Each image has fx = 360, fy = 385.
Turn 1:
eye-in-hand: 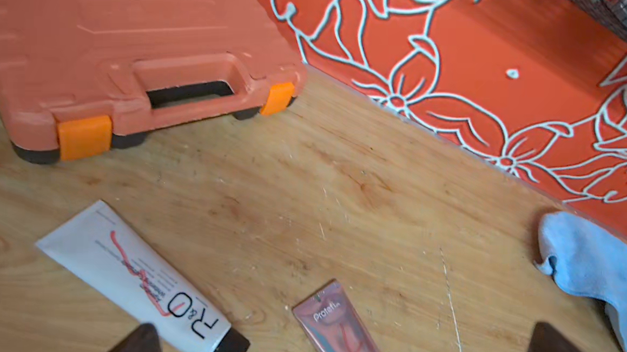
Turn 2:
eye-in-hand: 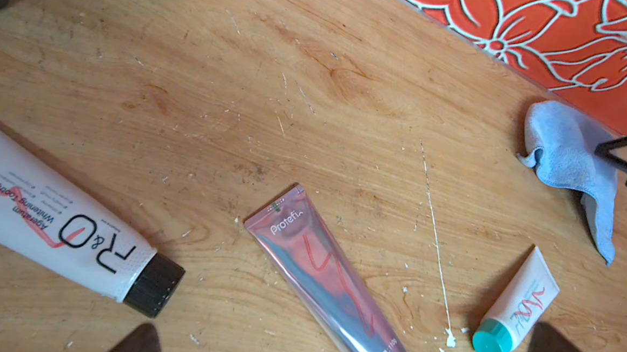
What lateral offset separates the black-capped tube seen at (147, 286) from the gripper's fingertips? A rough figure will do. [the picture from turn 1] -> 14 centimeters left
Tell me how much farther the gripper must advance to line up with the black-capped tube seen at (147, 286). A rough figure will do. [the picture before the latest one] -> approximately 12 centimeters
